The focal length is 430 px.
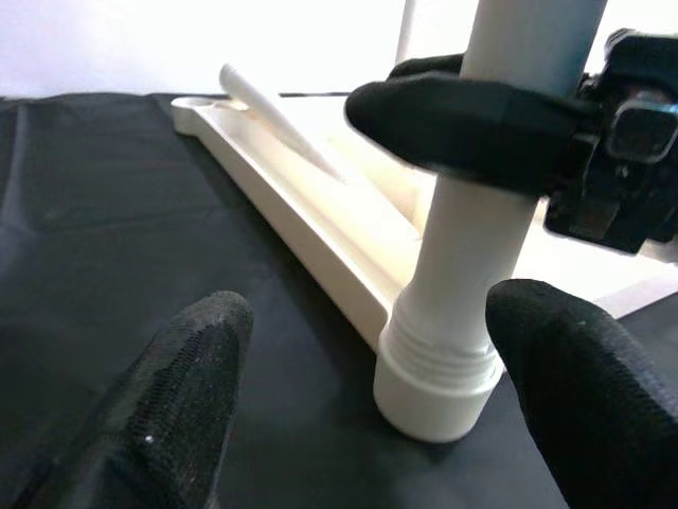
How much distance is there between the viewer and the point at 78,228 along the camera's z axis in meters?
0.310

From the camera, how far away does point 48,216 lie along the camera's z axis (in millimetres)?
321

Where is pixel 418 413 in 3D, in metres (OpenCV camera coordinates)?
(0.033, 0.067, 0.180)

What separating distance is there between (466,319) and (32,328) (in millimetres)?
217

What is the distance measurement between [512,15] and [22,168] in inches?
17.18

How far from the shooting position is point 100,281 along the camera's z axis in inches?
10.25

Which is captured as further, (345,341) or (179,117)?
(179,117)

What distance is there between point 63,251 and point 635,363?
319mm

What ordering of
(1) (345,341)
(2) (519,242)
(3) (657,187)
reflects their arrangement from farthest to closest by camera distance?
(1) (345,341)
(2) (519,242)
(3) (657,187)

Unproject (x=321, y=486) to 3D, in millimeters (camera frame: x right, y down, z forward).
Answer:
(-8, 90, 166)

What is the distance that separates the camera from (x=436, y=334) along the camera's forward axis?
6.53 inches

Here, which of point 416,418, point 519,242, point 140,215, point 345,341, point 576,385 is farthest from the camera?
point 140,215

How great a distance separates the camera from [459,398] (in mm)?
171

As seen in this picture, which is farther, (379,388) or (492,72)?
(379,388)

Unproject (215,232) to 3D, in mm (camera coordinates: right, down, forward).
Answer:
(-94, -16, 321)

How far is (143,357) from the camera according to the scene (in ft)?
0.229

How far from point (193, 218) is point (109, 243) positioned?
2.47 inches

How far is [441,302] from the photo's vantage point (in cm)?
16.0

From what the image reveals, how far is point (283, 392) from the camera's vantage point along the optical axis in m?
0.204

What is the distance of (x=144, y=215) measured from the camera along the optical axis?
0.333 metres

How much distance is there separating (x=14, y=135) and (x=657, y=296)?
2.025ft

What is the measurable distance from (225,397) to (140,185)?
0.348 m

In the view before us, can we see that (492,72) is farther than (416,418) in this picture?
No
